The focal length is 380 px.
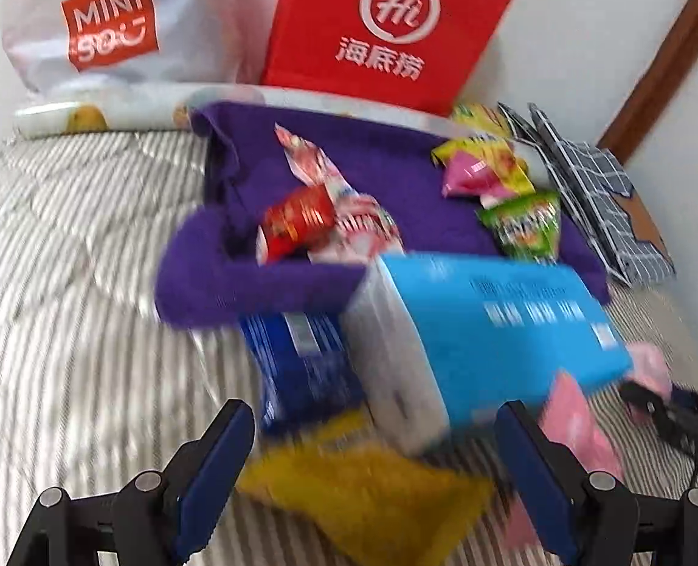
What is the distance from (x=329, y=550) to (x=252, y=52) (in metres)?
0.507

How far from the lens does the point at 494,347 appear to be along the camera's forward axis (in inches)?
5.75

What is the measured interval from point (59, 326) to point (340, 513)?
0.166 meters

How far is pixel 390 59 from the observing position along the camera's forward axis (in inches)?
13.97

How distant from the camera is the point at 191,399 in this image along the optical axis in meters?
0.154

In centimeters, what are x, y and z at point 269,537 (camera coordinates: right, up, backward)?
(-3.4, -10.0, -12.1)

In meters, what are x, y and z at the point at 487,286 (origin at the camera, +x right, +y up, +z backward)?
(0.066, -0.001, -0.170)

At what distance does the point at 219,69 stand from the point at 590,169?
1.823 ft

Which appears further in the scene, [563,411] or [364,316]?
[364,316]

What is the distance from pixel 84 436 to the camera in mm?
123

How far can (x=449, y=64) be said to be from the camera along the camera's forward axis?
366 millimetres

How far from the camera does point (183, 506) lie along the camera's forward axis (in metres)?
0.062

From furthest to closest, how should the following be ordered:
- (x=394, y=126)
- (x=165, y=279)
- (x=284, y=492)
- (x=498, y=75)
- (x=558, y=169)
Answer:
(x=498, y=75)
(x=558, y=169)
(x=394, y=126)
(x=165, y=279)
(x=284, y=492)

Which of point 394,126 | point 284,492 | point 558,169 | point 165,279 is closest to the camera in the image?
point 284,492

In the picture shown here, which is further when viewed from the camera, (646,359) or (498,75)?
(498,75)

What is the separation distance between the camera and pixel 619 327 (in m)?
0.302

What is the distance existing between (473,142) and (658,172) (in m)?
0.532

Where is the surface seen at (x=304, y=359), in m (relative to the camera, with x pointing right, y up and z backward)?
(-0.021, -0.035, -0.168)

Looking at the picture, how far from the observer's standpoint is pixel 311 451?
143mm

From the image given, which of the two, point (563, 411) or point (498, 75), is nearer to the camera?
point (563, 411)

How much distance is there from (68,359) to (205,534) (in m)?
0.133

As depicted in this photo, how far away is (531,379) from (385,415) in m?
0.067

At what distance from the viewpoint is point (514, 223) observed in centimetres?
27.5
